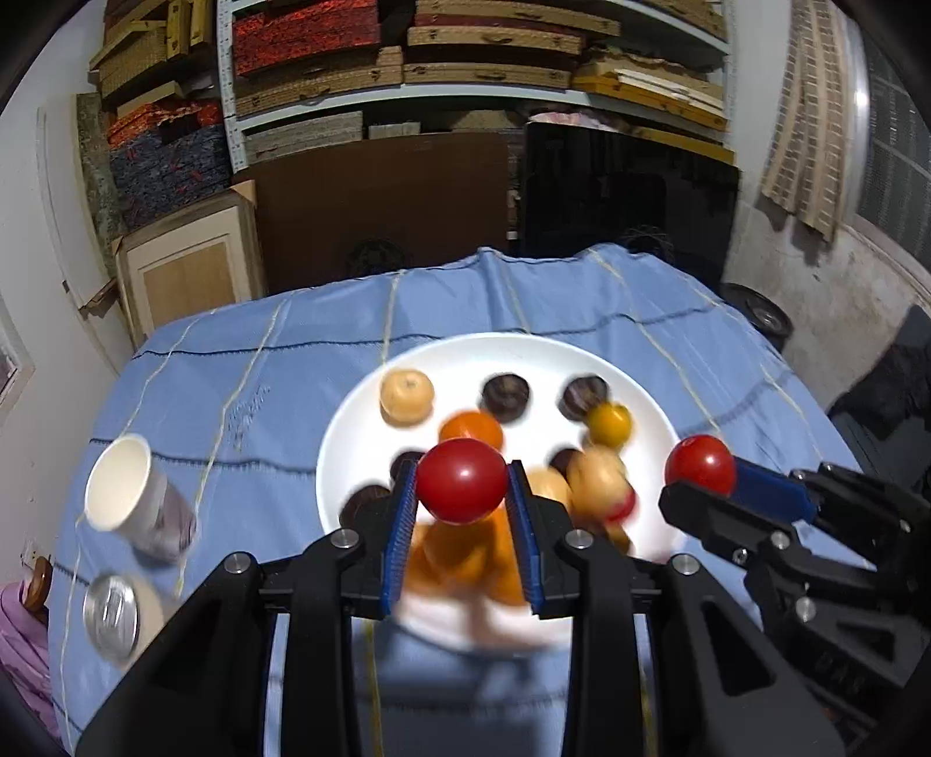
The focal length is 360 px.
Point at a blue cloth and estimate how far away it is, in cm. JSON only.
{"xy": [245, 373], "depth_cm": 34.1}
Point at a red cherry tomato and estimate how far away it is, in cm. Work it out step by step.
Pixel: (461, 479)
Opposite edges: (429, 511), (495, 449)
Span in pixels = √((495 − 429)² + (511 − 449)²) = 91 px
Real span ≈ 2.8 cm
Depth = focal length × real span ÷ span in pixels = 360 × 2.8 ÷ 91 = 11.1 cm
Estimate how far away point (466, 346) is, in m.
0.316
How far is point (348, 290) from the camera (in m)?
0.441
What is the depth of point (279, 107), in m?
0.739
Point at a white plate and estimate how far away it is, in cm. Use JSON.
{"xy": [646, 402], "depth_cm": 25.8}
